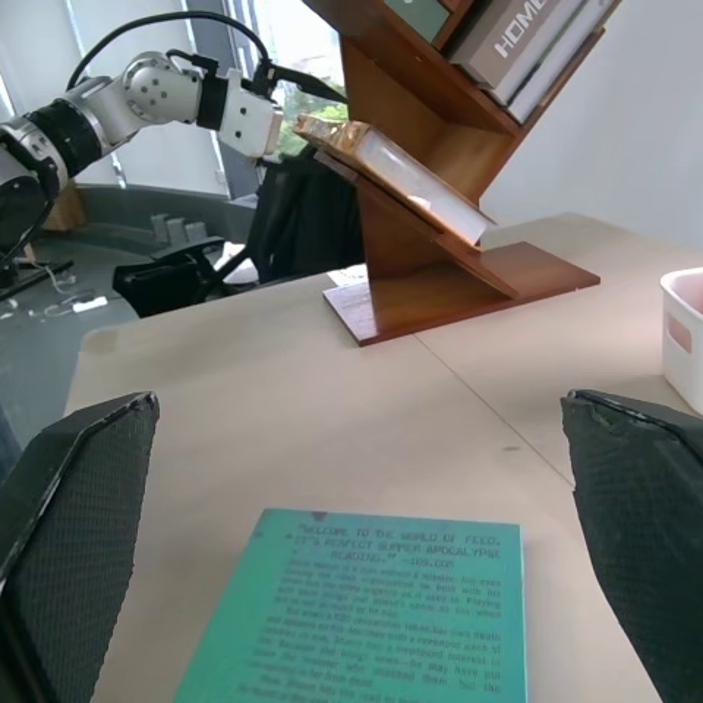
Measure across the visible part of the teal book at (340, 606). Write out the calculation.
Physical size ≈ 14.9 cm
Edge pixels: (220, 606), (522, 606)
Apparent size = 522 - 220 = 302 px
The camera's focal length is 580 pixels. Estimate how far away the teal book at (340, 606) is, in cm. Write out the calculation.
Depth = focal length * physical size / apparent size = 580 * 14.9 / 302 = 28.6 cm
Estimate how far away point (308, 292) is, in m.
0.745
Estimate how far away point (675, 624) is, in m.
0.069
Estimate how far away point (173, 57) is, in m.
0.487
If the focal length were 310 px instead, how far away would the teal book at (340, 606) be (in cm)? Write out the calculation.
Depth = focal length * physical size / apparent size = 310 * 14.9 / 302 = 15.3 cm
